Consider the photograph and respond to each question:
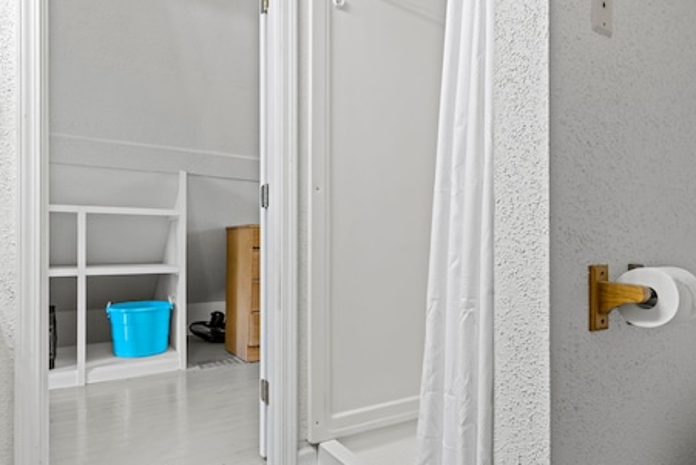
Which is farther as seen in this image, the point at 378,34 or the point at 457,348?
the point at 378,34

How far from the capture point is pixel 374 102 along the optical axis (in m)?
1.80

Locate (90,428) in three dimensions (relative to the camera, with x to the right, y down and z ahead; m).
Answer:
(-1.13, 0.86, 1.92)

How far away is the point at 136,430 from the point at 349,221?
1301 mm

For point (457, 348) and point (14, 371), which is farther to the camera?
point (14, 371)

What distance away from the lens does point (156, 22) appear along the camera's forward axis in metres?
2.38

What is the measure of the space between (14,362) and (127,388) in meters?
1.49

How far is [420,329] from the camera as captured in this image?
1.88 metres

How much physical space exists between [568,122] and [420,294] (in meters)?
1.24

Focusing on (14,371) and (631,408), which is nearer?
(631,408)

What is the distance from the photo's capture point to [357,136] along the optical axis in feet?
5.75

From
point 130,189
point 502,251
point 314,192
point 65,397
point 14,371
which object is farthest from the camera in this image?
point 130,189

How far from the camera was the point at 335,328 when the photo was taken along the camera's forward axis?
1672 mm

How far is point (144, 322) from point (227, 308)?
0.64 metres

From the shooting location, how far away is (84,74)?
2.39m

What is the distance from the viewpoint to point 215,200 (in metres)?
3.26

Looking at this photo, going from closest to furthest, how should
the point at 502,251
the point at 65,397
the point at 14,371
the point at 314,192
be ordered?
the point at 502,251
the point at 14,371
the point at 314,192
the point at 65,397

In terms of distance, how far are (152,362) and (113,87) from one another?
163 centimetres

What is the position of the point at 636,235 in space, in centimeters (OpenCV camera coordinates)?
(55, 1, 86)

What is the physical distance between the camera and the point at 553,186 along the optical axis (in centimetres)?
72

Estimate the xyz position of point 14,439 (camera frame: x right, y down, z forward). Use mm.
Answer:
(-866, 538, 1137)

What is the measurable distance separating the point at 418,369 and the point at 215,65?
1998 millimetres

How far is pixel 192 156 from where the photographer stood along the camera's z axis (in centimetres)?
293
